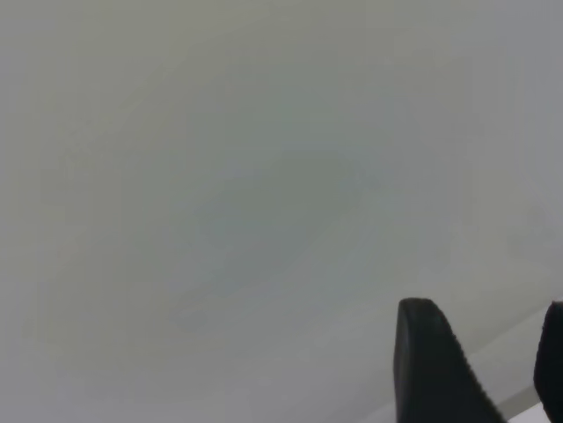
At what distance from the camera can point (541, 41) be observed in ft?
1.233

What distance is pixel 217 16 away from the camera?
289mm

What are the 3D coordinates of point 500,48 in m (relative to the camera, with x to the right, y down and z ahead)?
(0.144, -0.114, 0.368)

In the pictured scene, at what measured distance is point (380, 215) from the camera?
398mm

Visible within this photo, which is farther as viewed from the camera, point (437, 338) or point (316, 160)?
point (316, 160)

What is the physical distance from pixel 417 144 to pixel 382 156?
1.10 inches

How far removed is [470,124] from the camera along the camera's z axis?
39.1 centimetres

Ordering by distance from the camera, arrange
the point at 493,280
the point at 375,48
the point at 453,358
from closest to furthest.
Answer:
the point at 453,358 → the point at 375,48 → the point at 493,280

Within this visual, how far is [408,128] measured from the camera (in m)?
0.374

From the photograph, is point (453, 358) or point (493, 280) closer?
point (453, 358)

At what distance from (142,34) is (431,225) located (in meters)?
0.256

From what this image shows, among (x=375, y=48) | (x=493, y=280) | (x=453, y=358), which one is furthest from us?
(x=493, y=280)

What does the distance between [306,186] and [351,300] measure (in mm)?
113

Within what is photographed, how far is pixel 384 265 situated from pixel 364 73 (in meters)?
0.155

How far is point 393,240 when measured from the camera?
41.5cm

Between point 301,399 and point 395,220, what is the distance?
0.568ft

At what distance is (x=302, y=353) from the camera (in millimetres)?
430

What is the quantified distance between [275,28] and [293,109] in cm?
5.0

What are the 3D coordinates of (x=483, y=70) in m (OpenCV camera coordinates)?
(0.134, -0.101, 0.373)

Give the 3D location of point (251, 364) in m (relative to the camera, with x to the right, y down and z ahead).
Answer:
(-0.028, 0.113, 0.416)

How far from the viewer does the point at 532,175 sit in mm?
436

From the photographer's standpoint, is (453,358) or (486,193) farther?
(486,193)

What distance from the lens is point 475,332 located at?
20.03 inches
